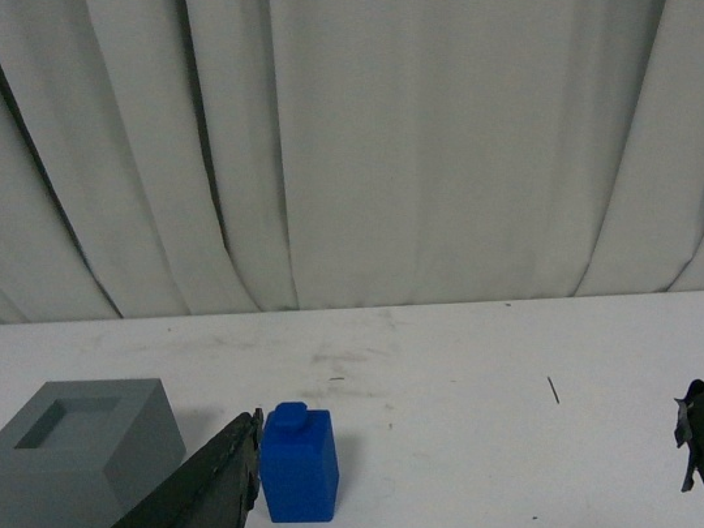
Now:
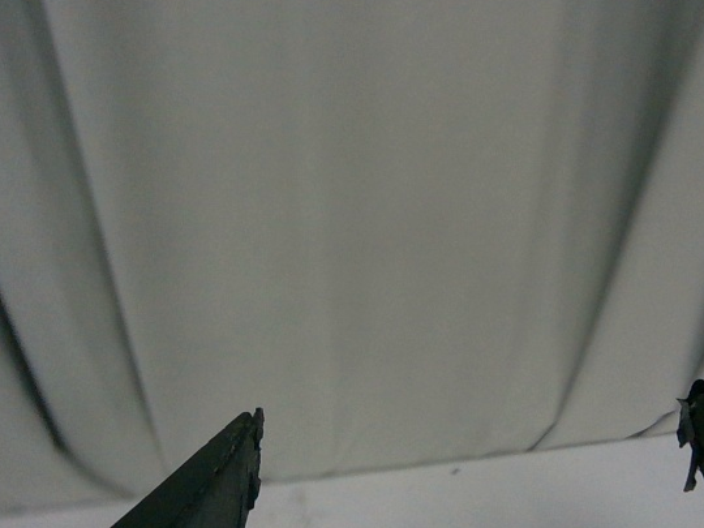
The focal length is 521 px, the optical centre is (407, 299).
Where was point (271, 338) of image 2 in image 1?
[378, 165]
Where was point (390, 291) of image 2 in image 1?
[464, 130]
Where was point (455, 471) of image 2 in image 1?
[507, 304]
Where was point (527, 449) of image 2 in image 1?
[567, 295]
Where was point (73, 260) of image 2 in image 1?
[256, 92]
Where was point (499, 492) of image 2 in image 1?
[542, 318]
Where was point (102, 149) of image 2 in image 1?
[286, 8]
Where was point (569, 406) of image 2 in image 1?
[599, 247]
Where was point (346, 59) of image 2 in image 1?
out of view
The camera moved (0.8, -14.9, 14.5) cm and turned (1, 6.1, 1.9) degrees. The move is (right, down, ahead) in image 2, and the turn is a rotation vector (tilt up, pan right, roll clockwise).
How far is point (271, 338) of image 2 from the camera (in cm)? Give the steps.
Match in image 1: (378, 165)
Lens distortion: small
With the camera's turn undone = (378, 165) rotated by (-1, -6.1, -1.9) degrees = (318, 175)
Parallax in y = 175 - 338 = -163 px
Pixels from centre = 175 - 299 = -124 px
Depth = (focal length * move down - pixels from centre * move ahead) / parallax = (521 * (-14.9) - (-124) * 14.5) / (-163) = (-7762.9 - (-1798)) / (-163) = -5964.9 / (-163) = 36.6 cm
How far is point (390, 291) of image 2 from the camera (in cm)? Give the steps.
Match in image 1: (464, 130)
Lens distortion: small
With the camera's turn undone = (464, 130) rotated by (-1, -6.1, -1.9) degrees = (403, 140)
Parallax in y = 140 - 291 = -151 px
Pixels from centre = 140 - 299 = -159 px
Depth = (focal length * move down - pixels from centre * move ahead) / parallax = (521 * (-14.9) - (-159) * 14.5) / (-151) = (-7762.9 - (-2305.5)) / (-151) = -5457.4 / (-151) = 36.1 cm
